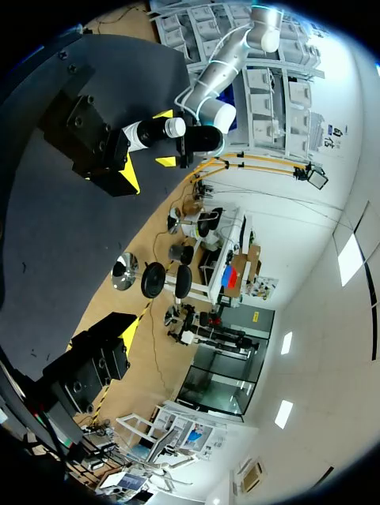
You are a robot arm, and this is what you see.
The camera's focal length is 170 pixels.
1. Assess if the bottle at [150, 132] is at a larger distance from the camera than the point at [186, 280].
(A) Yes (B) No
(B) No
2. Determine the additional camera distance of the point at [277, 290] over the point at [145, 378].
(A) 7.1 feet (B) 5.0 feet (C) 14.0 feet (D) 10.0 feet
(B) 5.0 feet
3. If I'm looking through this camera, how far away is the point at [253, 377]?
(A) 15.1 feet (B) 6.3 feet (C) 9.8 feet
(C) 9.8 feet
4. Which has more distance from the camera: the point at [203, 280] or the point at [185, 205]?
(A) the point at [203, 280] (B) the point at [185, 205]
(A) the point at [203, 280]
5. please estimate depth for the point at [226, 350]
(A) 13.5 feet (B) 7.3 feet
(B) 7.3 feet
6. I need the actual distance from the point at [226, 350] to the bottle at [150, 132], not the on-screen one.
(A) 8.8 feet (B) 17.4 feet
(A) 8.8 feet
